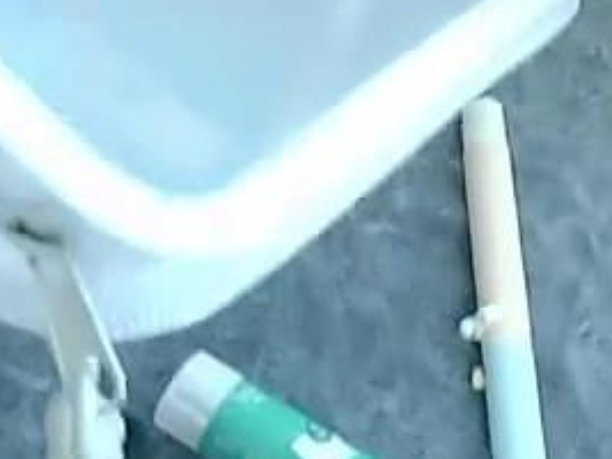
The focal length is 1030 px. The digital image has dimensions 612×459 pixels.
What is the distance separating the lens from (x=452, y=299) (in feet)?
0.84

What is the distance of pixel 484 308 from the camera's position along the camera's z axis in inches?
9.63

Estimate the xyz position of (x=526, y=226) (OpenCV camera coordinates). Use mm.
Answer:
(57, -1, 268)

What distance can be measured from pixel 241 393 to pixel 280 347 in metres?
0.03

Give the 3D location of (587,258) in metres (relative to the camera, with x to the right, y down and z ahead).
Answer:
(0.073, 0.007, 0.265)

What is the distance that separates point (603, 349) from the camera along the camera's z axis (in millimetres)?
253

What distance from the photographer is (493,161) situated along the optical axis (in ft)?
0.87

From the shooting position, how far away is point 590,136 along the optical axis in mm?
286

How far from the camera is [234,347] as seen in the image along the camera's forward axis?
0.24 meters

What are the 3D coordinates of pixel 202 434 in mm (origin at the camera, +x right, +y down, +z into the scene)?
(-22, 44, 218)

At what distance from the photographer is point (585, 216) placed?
0.27 meters

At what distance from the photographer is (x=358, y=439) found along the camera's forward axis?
0.23 m

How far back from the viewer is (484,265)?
253mm
